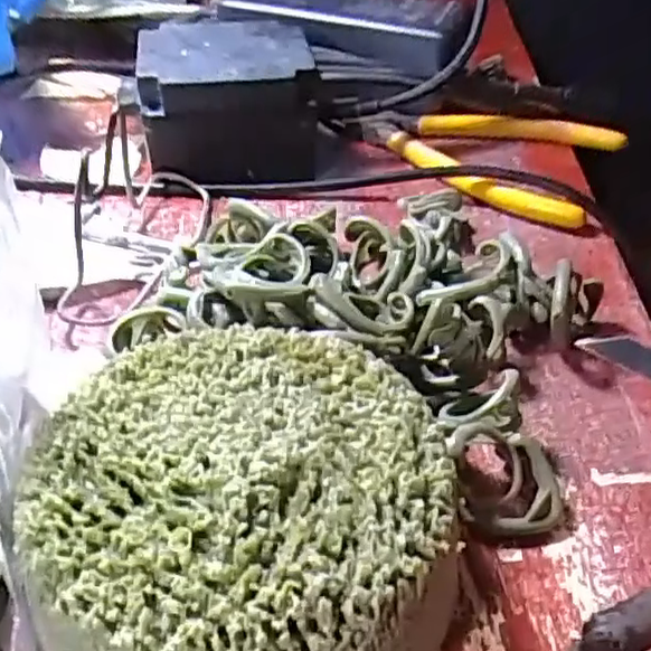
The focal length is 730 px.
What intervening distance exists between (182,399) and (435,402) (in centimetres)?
9.4

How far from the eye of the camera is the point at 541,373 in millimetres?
259

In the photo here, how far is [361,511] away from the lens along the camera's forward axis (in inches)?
6.22

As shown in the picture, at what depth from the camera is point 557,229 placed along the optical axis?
33.3cm

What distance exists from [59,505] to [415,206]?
0.686ft

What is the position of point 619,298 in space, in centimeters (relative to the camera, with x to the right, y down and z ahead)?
(11.6, -1.0, 29.5)

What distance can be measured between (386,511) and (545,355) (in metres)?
0.13

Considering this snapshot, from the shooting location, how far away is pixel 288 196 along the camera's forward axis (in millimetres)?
346

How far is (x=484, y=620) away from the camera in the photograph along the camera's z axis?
182mm

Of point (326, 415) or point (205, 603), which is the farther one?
point (326, 415)

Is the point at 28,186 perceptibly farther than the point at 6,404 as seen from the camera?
Yes

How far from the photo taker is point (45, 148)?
37.4 cm

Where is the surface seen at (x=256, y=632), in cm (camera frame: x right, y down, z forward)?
(-1.3, 5.9, 13.5)

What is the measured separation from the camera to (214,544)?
5.84 inches

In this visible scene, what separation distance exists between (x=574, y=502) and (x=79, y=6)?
14.69 inches

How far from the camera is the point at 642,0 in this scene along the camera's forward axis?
1.366ft

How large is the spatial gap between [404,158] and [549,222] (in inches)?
3.27

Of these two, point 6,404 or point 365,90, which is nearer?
point 6,404

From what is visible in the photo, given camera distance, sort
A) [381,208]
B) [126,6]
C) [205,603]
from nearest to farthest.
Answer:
[205,603], [381,208], [126,6]

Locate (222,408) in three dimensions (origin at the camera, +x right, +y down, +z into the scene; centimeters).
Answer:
(-2.6, 2.1, 18.0)

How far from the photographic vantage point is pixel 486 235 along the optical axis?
13.12 inches

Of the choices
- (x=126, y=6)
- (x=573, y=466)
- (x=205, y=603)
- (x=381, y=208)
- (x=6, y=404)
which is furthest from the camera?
(x=126, y=6)

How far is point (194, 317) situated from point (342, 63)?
0.20 m
